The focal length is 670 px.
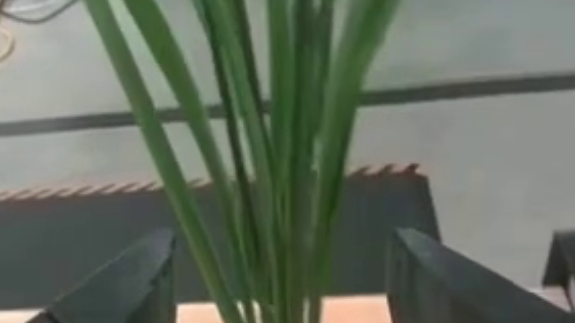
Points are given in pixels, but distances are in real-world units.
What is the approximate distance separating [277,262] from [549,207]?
1648 mm

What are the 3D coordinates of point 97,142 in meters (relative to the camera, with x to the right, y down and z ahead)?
(-0.590, -0.060, 2.004)

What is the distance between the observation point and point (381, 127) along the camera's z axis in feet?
6.322

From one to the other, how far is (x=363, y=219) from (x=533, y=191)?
16.75 inches

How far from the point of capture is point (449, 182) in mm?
1745

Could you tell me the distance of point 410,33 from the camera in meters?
2.262

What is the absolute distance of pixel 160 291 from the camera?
0.283 ft

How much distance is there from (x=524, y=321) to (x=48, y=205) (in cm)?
184.5

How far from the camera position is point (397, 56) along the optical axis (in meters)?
2.172

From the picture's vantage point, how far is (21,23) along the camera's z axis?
259.3cm

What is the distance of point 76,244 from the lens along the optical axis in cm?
167.2

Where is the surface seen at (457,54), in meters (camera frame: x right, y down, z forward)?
(0.527, -0.340, 2.146)

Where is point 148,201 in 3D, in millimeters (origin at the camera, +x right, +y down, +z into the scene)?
(-376, 107, 1760)

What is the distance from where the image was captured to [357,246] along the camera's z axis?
5.193ft

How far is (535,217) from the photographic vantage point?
1633 millimetres
